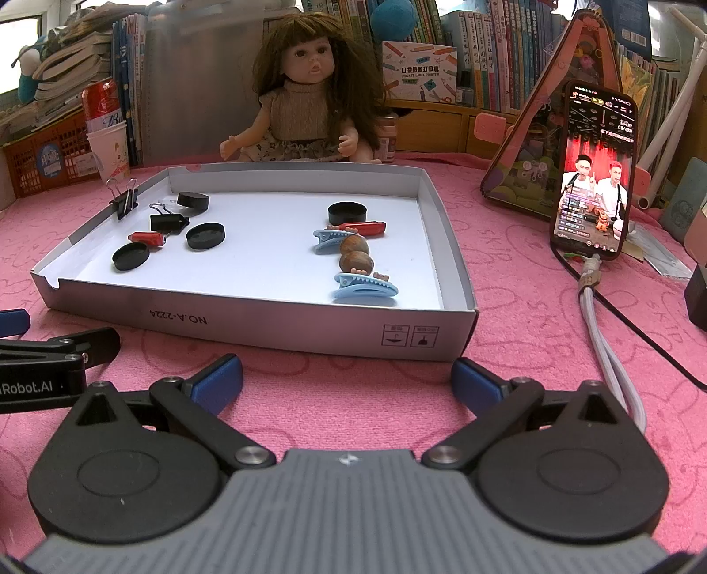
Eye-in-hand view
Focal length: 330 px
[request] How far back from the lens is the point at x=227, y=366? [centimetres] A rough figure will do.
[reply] 12
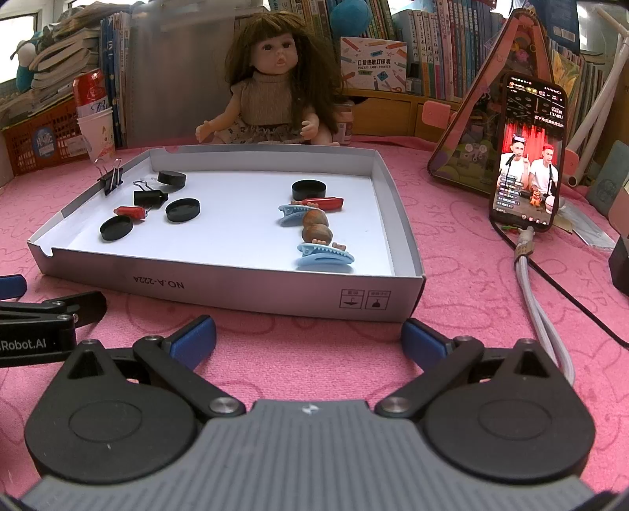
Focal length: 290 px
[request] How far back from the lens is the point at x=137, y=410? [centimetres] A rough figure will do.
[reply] 5
